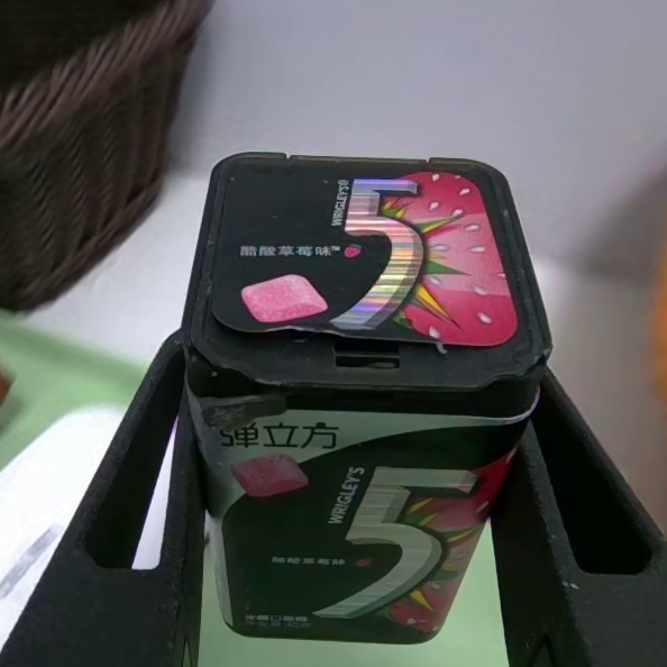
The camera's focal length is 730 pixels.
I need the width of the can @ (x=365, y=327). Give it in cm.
4.3 cm
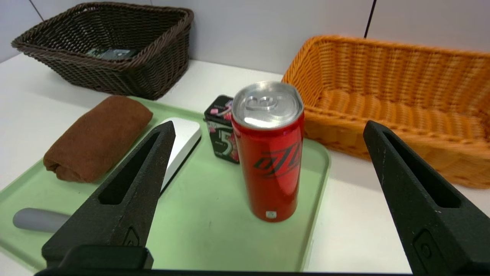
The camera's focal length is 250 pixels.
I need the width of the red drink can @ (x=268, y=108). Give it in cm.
5.1 cm
